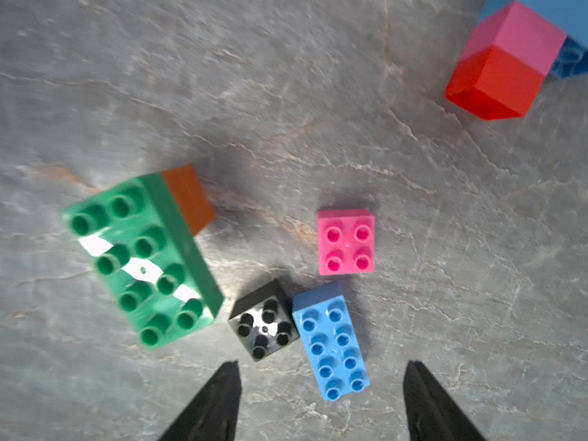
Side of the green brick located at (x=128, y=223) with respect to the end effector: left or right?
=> Left
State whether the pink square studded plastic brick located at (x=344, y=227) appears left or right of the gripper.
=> Right
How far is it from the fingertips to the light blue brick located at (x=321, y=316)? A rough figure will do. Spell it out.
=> Eight centimetres
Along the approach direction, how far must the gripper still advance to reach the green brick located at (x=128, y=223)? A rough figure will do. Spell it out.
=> Three centimetres
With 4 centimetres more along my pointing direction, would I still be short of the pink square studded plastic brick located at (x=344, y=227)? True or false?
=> True
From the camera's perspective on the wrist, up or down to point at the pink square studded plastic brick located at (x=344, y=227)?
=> Up
